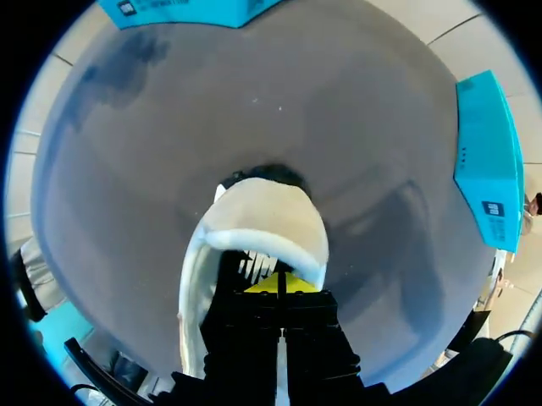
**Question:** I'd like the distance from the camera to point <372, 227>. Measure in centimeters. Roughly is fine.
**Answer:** 19 centimeters

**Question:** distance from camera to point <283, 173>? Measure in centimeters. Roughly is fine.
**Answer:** 17 centimeters

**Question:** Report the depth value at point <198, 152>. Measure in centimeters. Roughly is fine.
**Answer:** 16 centimeters

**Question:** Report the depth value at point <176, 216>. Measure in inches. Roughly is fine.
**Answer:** 6 inches

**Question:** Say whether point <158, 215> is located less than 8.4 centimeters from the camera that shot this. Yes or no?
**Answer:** no

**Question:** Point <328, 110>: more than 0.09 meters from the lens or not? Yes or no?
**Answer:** yes

